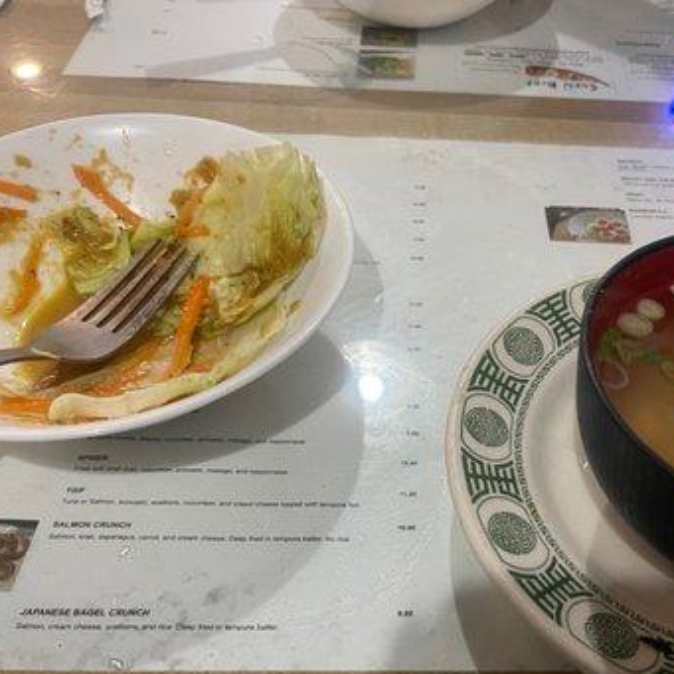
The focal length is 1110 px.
Range to the carrot slice at pixel <188, 325>?
=> 387mm.
Measured from the camera, is the point at <283, 91> farther than the point at <465, 439>? Yes or no?
=> Yes.
In this picture, how far from the camera is the point at <161, 613>?
=> 320mm.
From the camera, how far is the point at <87, 631>?
=> 314mm.
Q: distance between the point at <283, 91> and the carrot slice at pixel <188, 325>?
=> 185mm.
